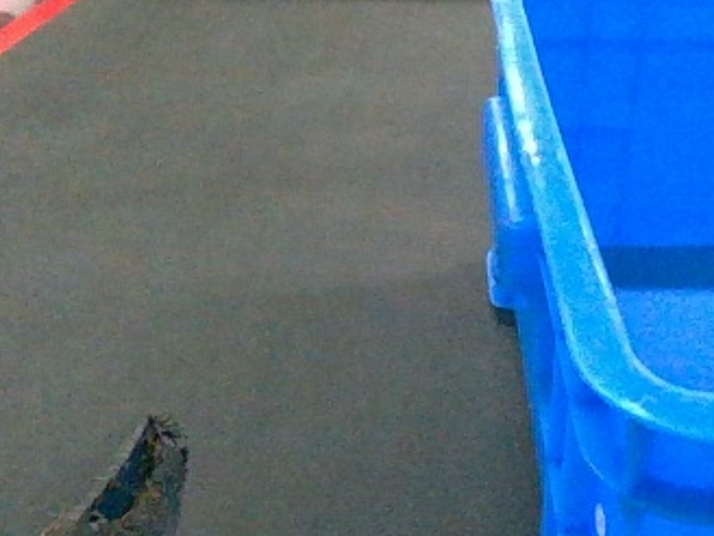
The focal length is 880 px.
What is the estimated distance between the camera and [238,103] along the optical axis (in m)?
0.783

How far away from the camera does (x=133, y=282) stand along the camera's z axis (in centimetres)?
53.8

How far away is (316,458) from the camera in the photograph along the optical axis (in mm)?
401

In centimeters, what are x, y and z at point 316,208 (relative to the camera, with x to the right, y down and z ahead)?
(-2.6, -4.1, 60.9)

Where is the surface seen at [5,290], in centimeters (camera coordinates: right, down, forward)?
(-20.1, 1.3, 53.7)

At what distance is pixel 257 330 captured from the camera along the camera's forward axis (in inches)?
19.19

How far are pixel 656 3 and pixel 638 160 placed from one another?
3.48 inches

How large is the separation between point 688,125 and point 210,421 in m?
0.293

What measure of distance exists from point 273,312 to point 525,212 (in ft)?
0.853

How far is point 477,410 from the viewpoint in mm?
419

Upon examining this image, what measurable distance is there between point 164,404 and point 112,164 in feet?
0.973

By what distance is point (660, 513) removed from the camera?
0.179m

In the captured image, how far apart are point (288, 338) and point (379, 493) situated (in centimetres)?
12.5

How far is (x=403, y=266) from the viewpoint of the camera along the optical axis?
535 millimetres

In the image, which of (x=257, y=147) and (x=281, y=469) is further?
(x=257, y=147)

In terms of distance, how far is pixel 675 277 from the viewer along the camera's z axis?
0.477m

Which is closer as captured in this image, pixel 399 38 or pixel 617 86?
pixel 617 86

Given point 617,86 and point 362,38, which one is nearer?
point 617,86

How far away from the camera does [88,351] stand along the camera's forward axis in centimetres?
48.2

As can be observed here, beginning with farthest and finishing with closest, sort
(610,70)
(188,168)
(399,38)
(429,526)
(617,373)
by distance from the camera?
(399,38) > (188,168) > (610,70) > (429,526) > (617,373)

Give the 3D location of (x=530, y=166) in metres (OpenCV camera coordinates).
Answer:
(0.055, -0.032, 0.274)

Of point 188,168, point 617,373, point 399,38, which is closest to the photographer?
point 617,373

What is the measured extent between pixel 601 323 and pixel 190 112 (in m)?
0.619
